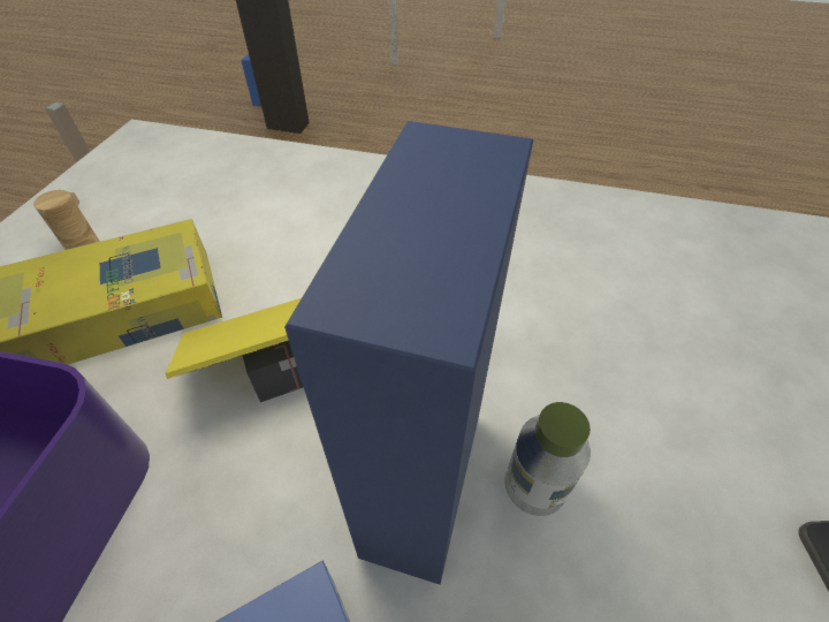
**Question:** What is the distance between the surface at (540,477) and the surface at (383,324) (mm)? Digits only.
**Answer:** 207

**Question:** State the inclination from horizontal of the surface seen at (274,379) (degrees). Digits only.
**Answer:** 90

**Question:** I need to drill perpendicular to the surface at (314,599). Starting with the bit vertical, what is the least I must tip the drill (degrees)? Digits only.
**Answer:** 0

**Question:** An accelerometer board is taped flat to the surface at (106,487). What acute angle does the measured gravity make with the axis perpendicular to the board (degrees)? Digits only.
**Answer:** 90

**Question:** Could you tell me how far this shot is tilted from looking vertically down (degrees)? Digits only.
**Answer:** 41

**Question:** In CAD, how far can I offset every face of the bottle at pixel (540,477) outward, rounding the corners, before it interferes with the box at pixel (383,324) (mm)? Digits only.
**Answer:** 28

